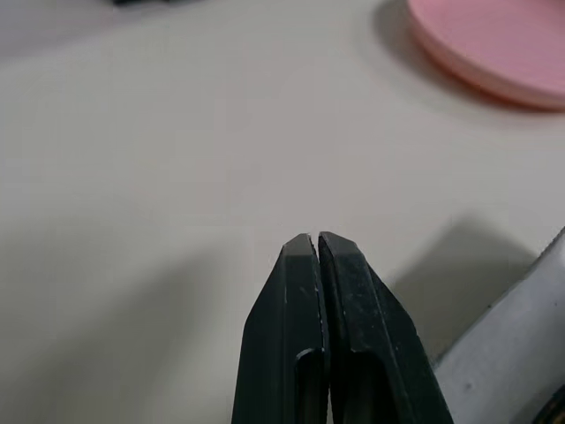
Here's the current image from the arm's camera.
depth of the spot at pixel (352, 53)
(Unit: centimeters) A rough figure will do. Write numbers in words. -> Twenty-eight centimetres
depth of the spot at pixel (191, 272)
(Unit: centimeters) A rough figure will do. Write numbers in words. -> Sixteen centimetres
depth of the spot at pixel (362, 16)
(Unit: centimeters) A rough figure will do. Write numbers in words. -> Thirty-two centimetres
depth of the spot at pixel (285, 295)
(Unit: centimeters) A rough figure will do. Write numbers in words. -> Seven centimetres
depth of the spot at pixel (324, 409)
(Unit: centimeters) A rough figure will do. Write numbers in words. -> Six centimetres
